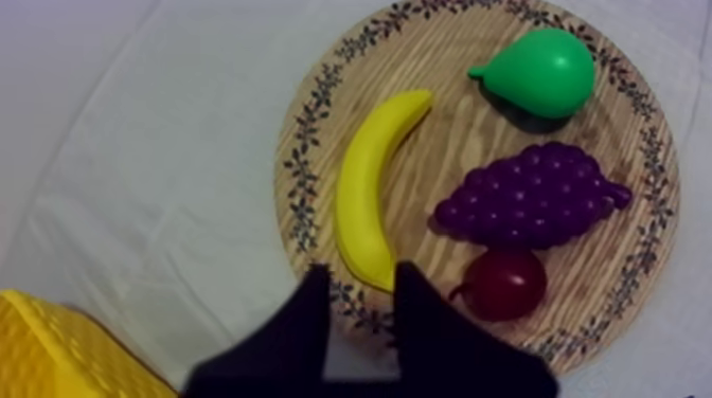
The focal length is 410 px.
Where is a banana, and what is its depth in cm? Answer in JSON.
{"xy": [365, 247], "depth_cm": 27.3}
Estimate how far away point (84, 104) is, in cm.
40.5
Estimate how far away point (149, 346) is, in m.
0.331
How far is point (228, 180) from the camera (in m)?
0.344
